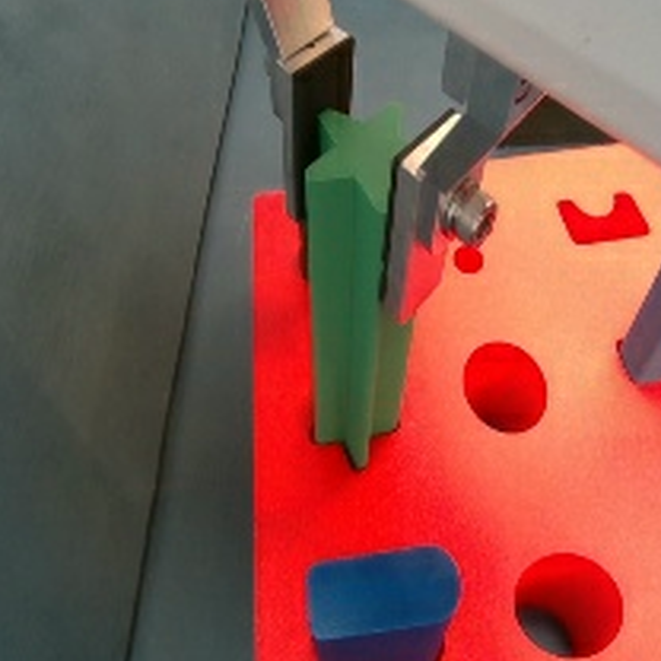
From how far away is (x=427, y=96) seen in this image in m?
0.40

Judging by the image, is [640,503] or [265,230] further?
[265,230]

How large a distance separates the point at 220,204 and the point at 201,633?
0.705 feet

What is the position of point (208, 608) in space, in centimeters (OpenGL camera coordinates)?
(-5.5, -9.5, -22.3)

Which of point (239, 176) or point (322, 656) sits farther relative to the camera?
point (239, 176)

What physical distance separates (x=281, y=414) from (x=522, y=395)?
0.11 metres

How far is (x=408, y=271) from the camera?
122 mm

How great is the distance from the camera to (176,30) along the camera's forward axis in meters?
0.38

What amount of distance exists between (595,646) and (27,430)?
0.775 ft

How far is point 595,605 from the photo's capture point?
183mm

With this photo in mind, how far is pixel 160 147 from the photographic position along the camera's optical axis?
1.067 feet

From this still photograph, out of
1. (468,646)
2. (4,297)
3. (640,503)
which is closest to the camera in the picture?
(468,646)

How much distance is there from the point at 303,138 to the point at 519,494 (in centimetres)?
12.8

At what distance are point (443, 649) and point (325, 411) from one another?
0.07 metres

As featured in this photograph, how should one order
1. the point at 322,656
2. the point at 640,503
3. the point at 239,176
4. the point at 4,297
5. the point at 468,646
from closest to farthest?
the point at 322,656 < the point at 468,646 < the point at 640,503 < the point at 4,297 < the point at 239,176

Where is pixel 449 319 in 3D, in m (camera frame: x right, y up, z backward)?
(0.055, 0.004, -0.230)

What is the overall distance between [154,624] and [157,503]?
4.4 cm

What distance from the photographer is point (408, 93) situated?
0.41 metres

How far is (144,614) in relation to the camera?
22.3 cm

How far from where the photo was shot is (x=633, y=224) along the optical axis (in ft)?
0.83

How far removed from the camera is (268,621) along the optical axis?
168 millimetres

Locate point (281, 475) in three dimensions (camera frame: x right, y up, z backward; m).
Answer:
(-0.019, -0.043, -0.196)

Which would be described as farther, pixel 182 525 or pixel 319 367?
pixel 182 525
